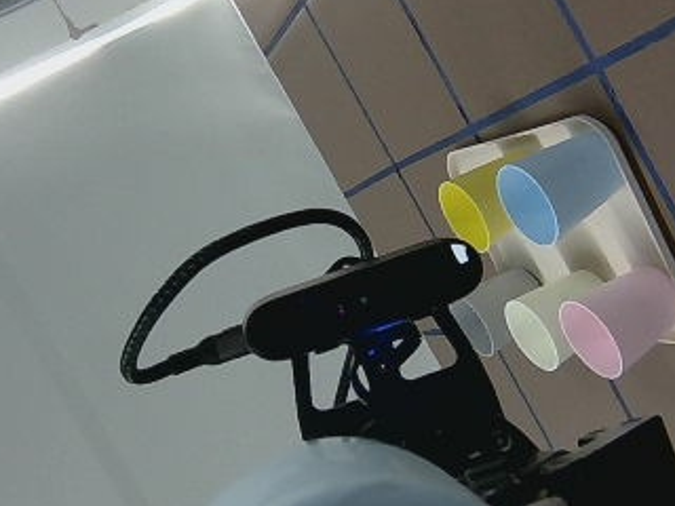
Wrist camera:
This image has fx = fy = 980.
To pick up the cup near column 621, row 319, how wide is it across? I need it in millimetres. Roughly is fine. Leave out the unit.
=> 66
How long would the cup near column 621, row 319 be if I held it up to a ruler? I need it in millimetres. Roughly is fine. Leave out the unit.
=> 102
What's the as-the-crow-flies distance from the tray near column 621, row 237 to the cup near column 621, row 319? I need it in millimetres. Roughly is fine. Leave out the unit.
=> 92
What depth would a depth sensor at the camera report for the tray? I need it in millimetres. Roughly is fine. Leave out the unit.
=> 868
What's the camera's distance to the cup near column 621, row 319? I need it in millimetres. Roughly is fine. Leave out the unit.
=> 812
